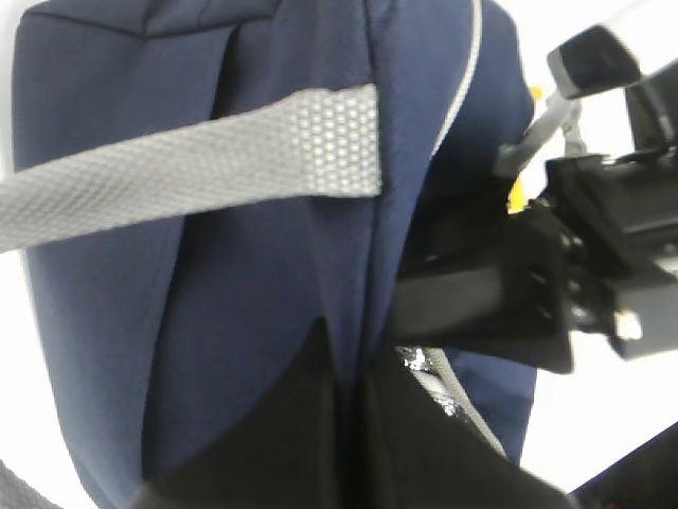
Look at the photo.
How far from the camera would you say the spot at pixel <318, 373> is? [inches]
roughly 3.6 in
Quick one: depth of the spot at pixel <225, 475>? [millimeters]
roughly 60 mm
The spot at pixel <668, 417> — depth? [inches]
roughly 20.0 in
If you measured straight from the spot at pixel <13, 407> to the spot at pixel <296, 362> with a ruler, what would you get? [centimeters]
roughly 22.2 cm
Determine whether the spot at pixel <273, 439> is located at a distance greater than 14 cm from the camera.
no
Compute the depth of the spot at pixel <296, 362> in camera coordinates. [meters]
roughly 0.095 m
